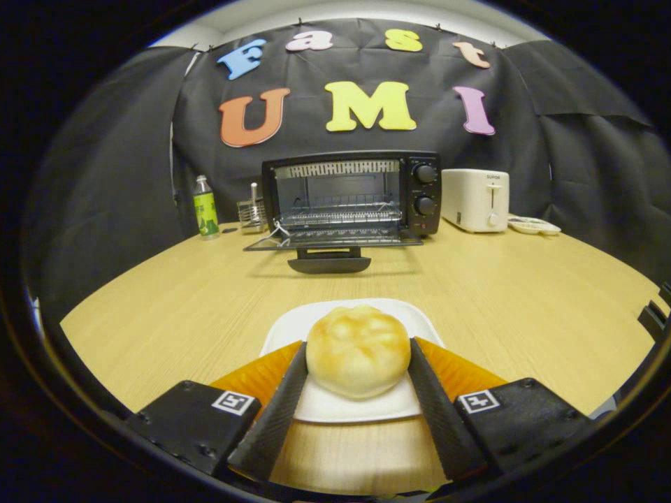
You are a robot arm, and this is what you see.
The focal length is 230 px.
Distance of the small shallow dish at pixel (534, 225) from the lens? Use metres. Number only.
0.434

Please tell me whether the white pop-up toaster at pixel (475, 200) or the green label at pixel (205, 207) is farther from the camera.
green label

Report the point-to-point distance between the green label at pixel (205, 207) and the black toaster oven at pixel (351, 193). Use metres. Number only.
0.408

